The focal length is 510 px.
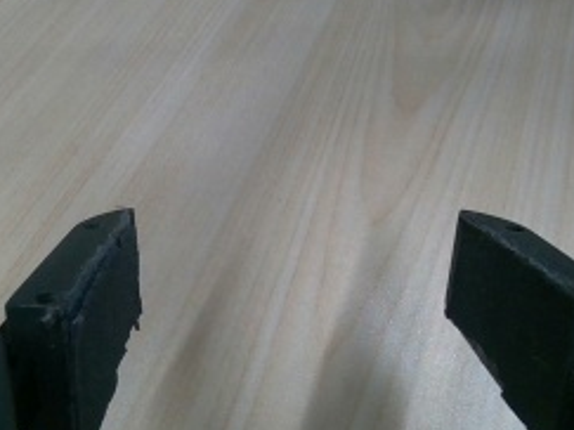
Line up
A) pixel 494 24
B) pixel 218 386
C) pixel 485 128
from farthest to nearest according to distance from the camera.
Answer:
pixel 494 24 → pixel 485 128 → pixel 218 386

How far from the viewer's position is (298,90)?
0.167m

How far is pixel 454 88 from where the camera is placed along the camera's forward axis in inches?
6.80

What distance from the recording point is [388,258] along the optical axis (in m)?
0.138

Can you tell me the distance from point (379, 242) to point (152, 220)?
0.062 m

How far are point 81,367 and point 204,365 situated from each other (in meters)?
0.054

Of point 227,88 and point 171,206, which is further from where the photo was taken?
point 227,88

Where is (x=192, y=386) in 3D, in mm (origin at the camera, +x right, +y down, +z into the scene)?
(-22, 40, 117)

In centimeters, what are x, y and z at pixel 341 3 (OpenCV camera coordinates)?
(2.0, -7.8, 19.1)

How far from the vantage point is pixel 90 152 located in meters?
0.148

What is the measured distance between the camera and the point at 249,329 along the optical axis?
12.5cm

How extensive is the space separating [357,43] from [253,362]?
0.117m

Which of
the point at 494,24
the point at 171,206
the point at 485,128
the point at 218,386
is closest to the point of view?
the point at 218,386

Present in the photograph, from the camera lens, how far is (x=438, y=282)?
136mm

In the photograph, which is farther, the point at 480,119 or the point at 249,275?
the point at 480,119

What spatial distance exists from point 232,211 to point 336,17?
9.0cm

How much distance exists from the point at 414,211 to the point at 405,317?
1.26 inches

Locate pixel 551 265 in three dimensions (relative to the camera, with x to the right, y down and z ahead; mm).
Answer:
(39, 8, 79)

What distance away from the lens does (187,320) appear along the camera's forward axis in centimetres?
12.5

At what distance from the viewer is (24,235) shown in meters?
0.132

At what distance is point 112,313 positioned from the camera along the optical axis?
8.2 centimetres

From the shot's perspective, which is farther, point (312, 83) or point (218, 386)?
point (312, 83)

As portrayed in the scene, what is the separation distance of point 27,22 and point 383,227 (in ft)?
0.467
